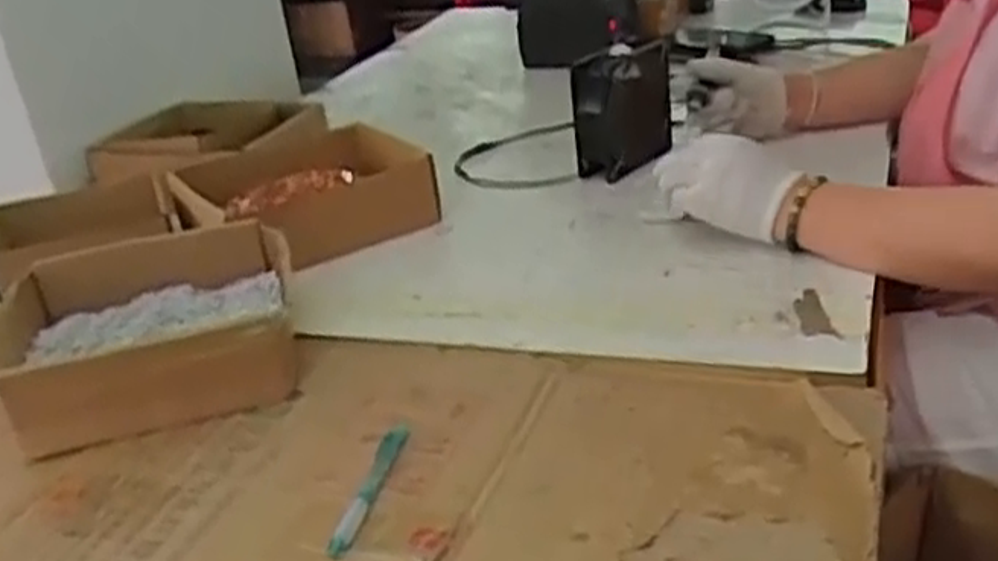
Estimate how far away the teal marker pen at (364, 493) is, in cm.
68.0
